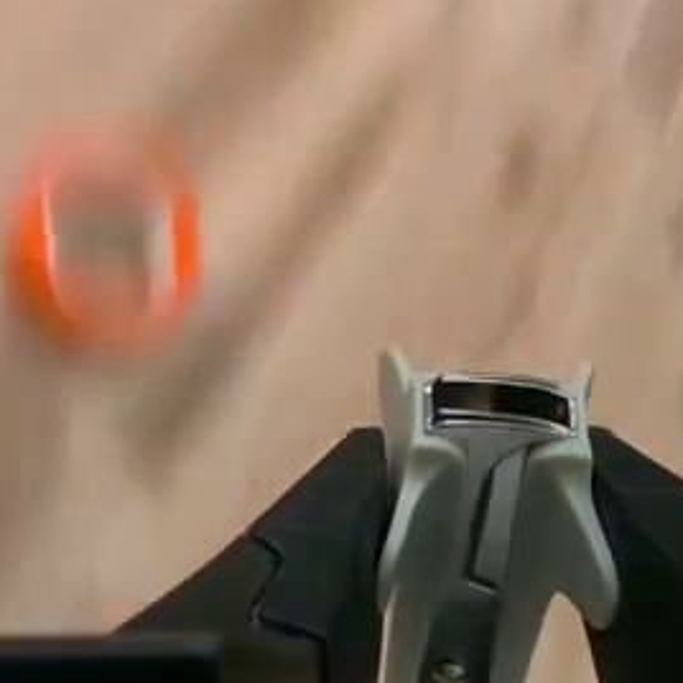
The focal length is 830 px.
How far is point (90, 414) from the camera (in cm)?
28.3
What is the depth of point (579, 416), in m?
0.09
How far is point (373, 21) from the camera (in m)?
0.39
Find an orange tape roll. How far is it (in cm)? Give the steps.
Pixel: (108, 222)
Opposite edges: (14, 238), (197, 238)
Apparent size = 197 - 14 = 183 px
True size ≈ 5.9 cm
Depth = focal length * true size / apparent size = 830 * 5.9 / 183 = 26.8 cm
